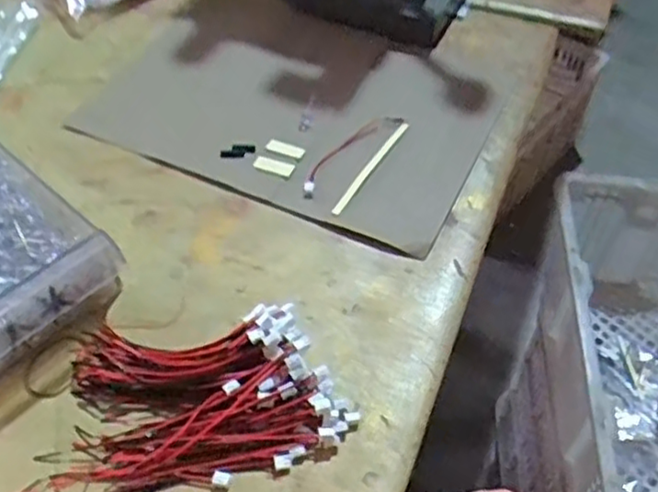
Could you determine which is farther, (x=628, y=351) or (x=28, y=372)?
(x=628, y=351)

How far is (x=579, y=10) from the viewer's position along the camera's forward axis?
0.68 meters

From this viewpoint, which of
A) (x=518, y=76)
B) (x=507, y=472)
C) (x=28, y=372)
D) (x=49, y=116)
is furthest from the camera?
(x=507, y=472)

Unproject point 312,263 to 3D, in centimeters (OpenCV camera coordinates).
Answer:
(-1.0, 1.1, 42.4)

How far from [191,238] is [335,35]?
0.27 meters

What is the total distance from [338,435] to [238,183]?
19.4cm

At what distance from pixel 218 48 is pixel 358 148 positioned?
0.535 ft

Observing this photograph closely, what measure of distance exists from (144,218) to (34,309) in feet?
0.39

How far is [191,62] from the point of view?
1.792 feet

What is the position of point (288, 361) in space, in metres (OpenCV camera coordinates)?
(-0.021, 0.060, 0.359)

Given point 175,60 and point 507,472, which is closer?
point 175,60

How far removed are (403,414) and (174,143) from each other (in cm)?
25.7

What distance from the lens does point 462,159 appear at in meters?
0.48

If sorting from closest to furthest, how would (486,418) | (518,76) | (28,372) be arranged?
(28,372) < (518,76) < (486,418)

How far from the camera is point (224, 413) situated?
1.135 ft

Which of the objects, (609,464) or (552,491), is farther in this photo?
(552,491)

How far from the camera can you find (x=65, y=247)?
1.308 feet

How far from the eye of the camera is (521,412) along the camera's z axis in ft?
3.35

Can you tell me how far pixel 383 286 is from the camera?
0.41 meters

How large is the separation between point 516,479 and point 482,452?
0.444 feet

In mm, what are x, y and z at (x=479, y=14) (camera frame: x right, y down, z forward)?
(139, -215, 637)

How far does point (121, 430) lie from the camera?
34.8 cm

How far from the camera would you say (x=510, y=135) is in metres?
0.52
